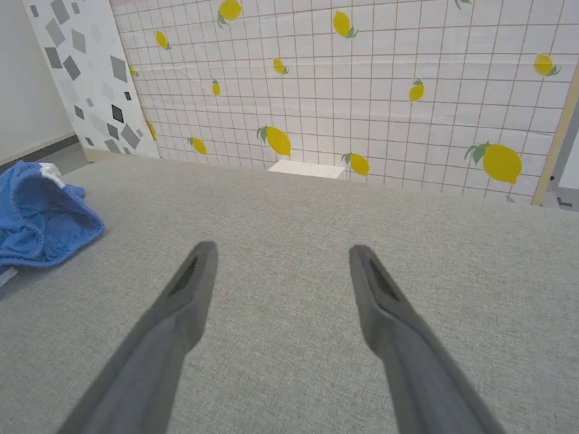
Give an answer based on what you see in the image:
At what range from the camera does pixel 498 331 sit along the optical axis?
22.5cm

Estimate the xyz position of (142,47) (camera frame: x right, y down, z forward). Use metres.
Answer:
(-0.482, -0.559, 1.083)

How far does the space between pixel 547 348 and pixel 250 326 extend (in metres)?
0.191

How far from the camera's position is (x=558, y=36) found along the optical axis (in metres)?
0.628

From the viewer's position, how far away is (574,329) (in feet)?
0.728

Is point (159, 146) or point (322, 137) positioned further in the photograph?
point (159, 146)

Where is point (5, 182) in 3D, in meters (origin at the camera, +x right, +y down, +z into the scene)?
(-0.310, -0.038, 0.346)

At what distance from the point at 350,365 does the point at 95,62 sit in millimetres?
1433

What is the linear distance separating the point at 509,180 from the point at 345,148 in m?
0.393

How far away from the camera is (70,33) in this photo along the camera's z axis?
3.945 feet

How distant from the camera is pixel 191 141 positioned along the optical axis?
3.978 ft

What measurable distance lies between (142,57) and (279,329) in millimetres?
1169

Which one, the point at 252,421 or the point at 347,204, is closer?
the point at 252,421

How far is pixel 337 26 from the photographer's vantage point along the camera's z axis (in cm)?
79.2

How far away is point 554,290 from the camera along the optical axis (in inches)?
9.88

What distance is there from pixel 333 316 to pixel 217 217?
0.612 ft

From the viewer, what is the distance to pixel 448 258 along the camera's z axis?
11.43 inches

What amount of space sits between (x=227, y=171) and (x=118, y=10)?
92.6cm

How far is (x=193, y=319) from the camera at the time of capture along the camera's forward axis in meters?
0.082

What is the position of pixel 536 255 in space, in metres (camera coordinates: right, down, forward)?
(0.205, 0.033, 0.286)

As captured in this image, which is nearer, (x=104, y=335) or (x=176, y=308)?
(x=176, y=308)

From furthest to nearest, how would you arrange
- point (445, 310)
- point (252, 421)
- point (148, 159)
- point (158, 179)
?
point (148, 159)
point (158, 179)
point (445, 310)
point (252, 421)

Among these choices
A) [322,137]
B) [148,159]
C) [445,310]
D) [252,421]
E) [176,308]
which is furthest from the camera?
[322,137]
